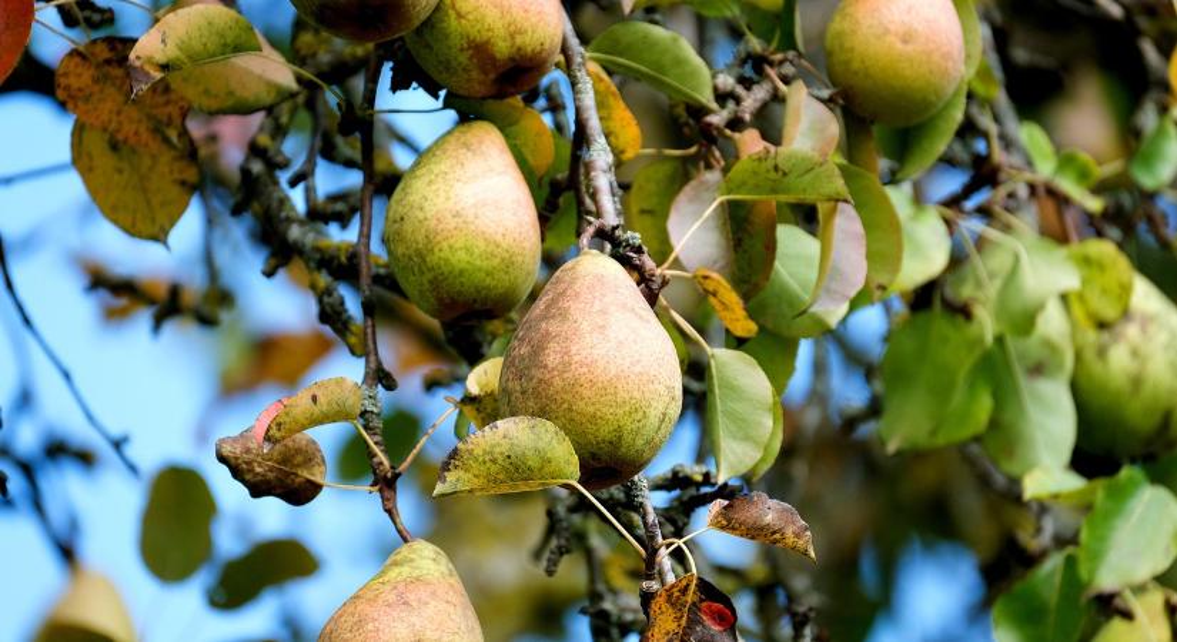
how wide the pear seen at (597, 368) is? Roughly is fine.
To fit around the pear seen at (597, 368), the fingers should spread 6 cm.
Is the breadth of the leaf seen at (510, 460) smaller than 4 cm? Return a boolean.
true
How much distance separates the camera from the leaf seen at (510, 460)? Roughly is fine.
The z-distance from the camera to the leaf seen at (510, 460) is 75 cm.
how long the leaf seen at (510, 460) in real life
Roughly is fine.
The longest visible dimension of the leaf seen at (510, 460) is 5 cm.
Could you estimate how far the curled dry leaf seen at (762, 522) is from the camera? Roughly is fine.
Judging by eye, the curled dry leaf seen at (762, 522) is 77 cm from the camera.
